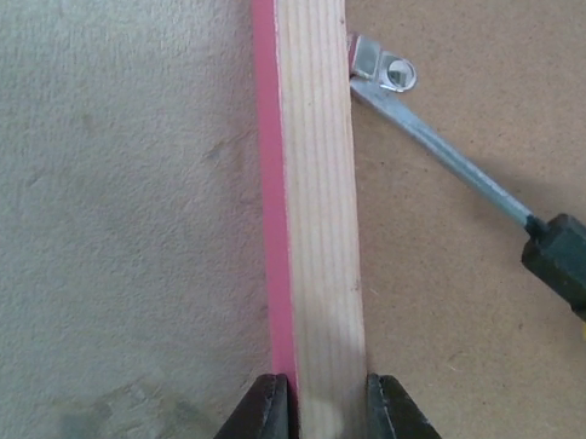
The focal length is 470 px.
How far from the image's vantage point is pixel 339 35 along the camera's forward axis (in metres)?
0.09

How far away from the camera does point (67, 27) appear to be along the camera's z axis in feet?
0.32

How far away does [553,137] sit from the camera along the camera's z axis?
0.12m

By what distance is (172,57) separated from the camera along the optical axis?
10.1cm

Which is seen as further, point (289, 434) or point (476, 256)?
point (476, 256)

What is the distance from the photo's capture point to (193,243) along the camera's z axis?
100 millimetres

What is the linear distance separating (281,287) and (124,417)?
4.1 cm

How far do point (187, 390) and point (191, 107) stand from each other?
5.9 cm

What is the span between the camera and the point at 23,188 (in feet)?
0.30

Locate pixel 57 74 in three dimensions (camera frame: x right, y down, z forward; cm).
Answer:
(-4.5, -2.8, 9.5)

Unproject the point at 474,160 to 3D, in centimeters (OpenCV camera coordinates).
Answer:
(4.2, -1.4, 10.9)

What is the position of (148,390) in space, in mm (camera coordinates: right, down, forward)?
(-29, 35, 96)

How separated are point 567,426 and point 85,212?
12.6 centimetres

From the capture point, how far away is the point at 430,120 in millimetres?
106

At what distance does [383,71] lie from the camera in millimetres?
102

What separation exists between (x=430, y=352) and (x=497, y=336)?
0.059 ft

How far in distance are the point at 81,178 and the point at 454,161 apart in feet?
0.26

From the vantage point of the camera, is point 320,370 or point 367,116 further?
point 367,116

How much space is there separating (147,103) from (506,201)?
0.266ft

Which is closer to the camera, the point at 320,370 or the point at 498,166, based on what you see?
the point at 320,370

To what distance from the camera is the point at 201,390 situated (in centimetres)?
9.9
